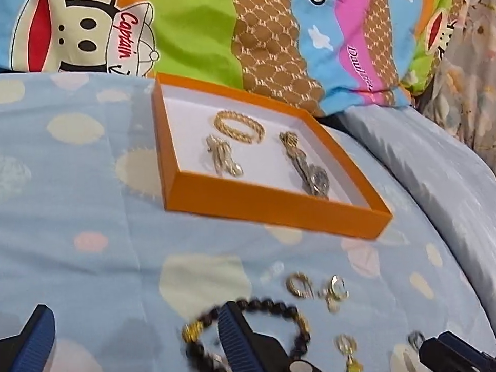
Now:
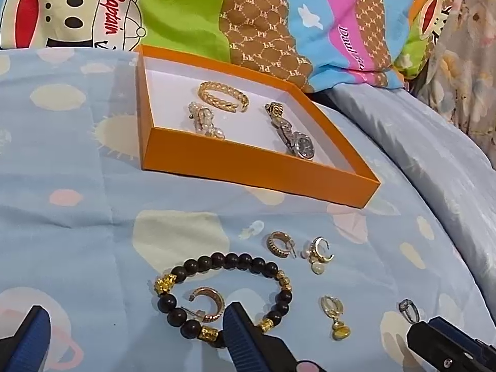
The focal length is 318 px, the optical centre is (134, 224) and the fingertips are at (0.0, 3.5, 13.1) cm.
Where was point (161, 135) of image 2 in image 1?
[186, 178]
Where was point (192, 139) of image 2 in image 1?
[216, 182]
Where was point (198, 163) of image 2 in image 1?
[220, 204]
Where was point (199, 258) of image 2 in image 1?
[224, 304]
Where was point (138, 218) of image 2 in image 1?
[165, 265]
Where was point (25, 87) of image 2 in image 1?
[41, 117]
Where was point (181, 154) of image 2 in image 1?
[204, 195]
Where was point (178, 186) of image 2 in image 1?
[200, 227]
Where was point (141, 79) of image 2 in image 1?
[159, 110]
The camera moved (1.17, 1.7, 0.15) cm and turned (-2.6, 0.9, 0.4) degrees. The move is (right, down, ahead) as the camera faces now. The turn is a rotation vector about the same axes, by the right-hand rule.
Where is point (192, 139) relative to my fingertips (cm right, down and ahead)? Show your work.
Same point in image 1: (216, 182)
Lens distortion: small
Without the rotation = (216, 182) rotated by (2.6, -0.9, -0.4) degrees = (211, 167)
Disparity in y = 167 - 139 = 28 px
Pixels from centre = 167 - 224 = -57 px
Depth = (focal length × move down - pixels from centre × move ahead) / disparity = (318 × 1.7 - (-57) × 0.15) / 28 = (540.6 - (-8.55)) / 28 = 549.15 / 28 = 19.6 cm
Right of the camera ≈ 3.7 cm
Down from the camera ≈ -5.4 cm
Offset = (right, down, depth) - fingertips = (3.7, -5.4, 19.6) - (0.0, 3.5, 13.1) = (3.7, -8.9, 6.5) cm
Between the fingers? no
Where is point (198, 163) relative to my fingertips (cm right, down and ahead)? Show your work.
Same point in image 1: (220, 204)
Lens distortion: small
Without the rotation = (220, 204) rotated by (2.6, -0.9, -0.4) degrees = (215, 189)
Disparity in y = 189 - 163 = 26 px
Pixels from centre = 189 - 224 = -35 px
Depth = (focal length × move down - pixels from centre × move ahead) / disparity = (318 × 1.7 - (-35) × 0.15) / 26 = (540.6 - (-5.25)) / 26 = 545.85 / 26 = 21.0 cm
Right of the camera ≈ 4.4 cm
Down from the camera ≈ -4.1 cm
Offset = (right, down, depth) - fingertips = (4.4, -4.1, 21.0) - (0.0, 3.5, 13.1) = (4.4, -7.6, 7.9) cm
Between the fingers? no
